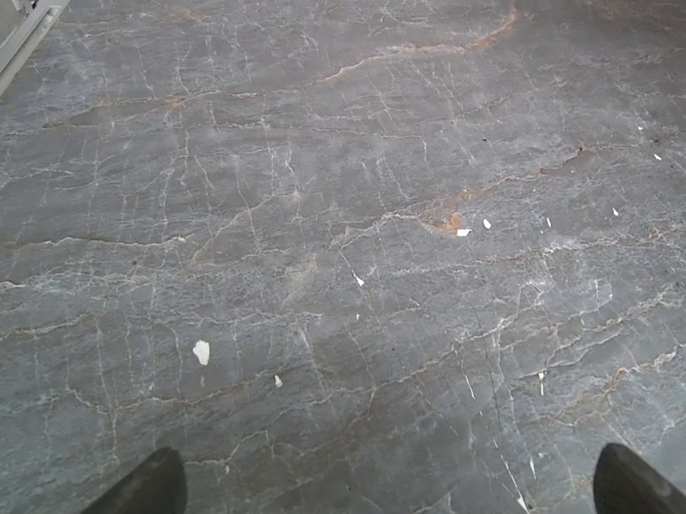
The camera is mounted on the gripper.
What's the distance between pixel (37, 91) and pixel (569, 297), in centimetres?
approx. 32.1 cm

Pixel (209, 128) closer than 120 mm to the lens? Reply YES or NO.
NO

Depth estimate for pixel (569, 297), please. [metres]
approx. 0.186 m

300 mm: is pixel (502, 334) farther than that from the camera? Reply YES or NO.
NO

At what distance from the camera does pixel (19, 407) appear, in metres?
approx. 0.175 m

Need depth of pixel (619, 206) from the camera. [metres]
approx. 0.212 m

